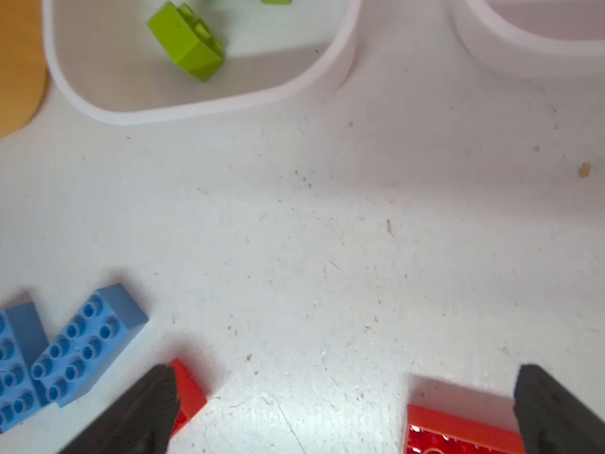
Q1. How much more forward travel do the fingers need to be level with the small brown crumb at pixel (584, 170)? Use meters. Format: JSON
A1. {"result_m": 0.116}

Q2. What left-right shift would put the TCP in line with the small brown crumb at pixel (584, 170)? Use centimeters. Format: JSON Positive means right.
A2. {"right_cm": 13.4}

